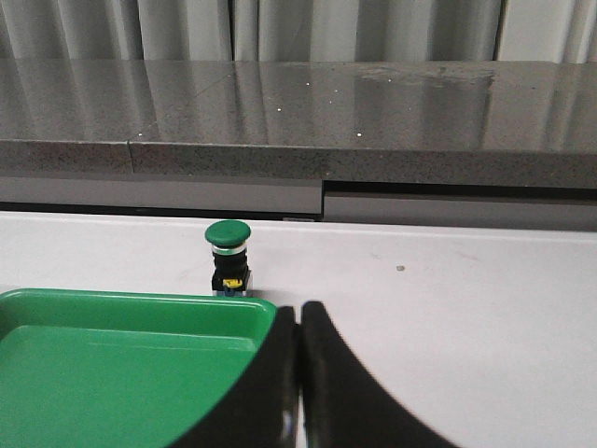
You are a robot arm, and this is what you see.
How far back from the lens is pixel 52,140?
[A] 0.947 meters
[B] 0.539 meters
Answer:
B
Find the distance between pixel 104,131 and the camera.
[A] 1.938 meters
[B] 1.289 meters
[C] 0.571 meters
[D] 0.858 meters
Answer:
C
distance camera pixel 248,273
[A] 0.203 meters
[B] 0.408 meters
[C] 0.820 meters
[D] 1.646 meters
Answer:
B
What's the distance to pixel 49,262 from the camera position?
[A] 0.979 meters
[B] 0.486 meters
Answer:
B
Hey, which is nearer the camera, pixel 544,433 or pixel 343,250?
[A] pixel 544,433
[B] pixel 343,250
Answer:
A
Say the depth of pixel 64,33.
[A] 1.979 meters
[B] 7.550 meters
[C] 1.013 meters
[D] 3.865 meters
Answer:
C
